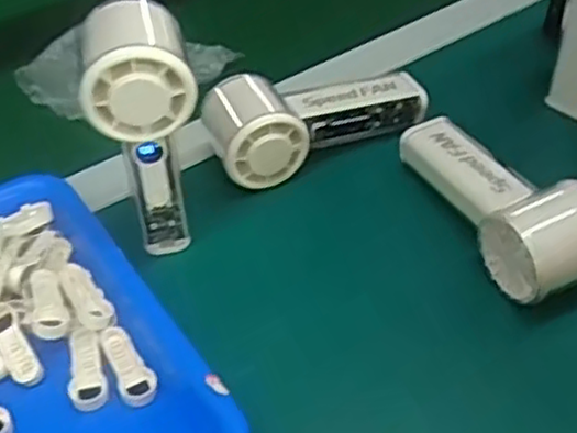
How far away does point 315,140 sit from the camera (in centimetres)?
54.6

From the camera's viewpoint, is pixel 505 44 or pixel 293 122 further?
pixel 505 44

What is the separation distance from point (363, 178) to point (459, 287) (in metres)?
0.104

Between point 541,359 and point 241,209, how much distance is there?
0.209m

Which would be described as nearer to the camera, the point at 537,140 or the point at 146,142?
the point at 146,142

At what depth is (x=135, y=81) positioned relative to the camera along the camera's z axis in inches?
15.81

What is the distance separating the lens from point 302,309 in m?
0.503

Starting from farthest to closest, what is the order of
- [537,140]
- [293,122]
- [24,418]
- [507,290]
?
[537,140]
[293,122]
[507,290]
[24,418]

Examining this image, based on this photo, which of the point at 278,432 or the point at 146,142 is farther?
the point at 278,432

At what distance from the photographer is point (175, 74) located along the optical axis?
0.407 meters

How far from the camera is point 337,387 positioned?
48.6 cm

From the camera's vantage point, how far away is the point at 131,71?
398 mm

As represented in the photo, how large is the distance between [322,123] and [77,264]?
183mm

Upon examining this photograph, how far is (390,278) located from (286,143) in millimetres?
109

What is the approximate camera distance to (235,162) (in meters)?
0.515

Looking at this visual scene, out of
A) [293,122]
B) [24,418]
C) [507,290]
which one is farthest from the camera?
[293,122]

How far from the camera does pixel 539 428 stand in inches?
17.94

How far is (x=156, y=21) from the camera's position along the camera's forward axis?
1.439ft

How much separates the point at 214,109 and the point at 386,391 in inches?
8.47

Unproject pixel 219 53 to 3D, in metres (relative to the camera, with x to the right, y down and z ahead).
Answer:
(-0.054, -0.127, 0.628)

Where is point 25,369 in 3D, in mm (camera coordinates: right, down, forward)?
(-141, 82, 433)

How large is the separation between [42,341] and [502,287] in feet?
0.856

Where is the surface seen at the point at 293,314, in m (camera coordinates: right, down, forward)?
(0.003, 0.061, 0.503)
